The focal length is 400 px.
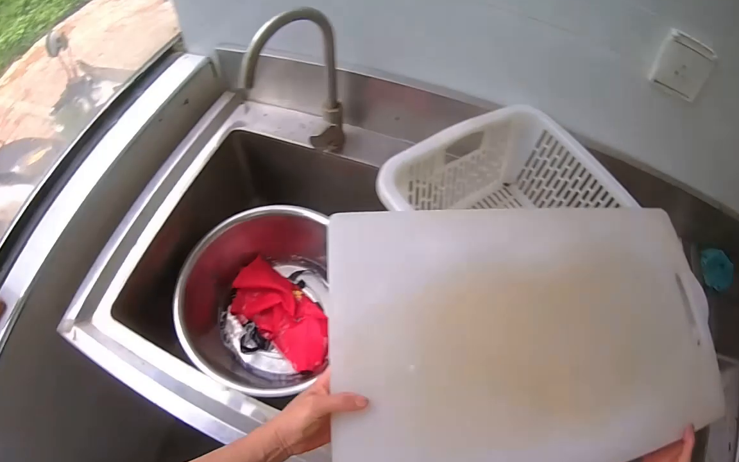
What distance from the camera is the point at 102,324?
1.947ft

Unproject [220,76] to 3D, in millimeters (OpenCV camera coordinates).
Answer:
(-362, -380, 866)

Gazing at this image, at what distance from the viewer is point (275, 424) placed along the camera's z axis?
361 millimetres

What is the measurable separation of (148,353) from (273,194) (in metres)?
0.550

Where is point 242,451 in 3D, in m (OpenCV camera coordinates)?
(-0.128, 0.223, 0.339)

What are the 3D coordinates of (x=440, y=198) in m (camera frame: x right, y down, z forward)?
(0.126, -0.058, 0.691)

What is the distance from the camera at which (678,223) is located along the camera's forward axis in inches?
26.78

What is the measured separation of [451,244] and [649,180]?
495 millimetres

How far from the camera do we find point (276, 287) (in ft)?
2.919

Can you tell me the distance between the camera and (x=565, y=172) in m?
0.657

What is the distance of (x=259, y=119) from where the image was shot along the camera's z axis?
86.9 centimetres

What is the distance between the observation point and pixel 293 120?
2.825 ft

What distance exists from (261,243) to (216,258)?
0.111 m

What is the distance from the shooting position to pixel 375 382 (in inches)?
15.48

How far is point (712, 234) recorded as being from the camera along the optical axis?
2.419 ft
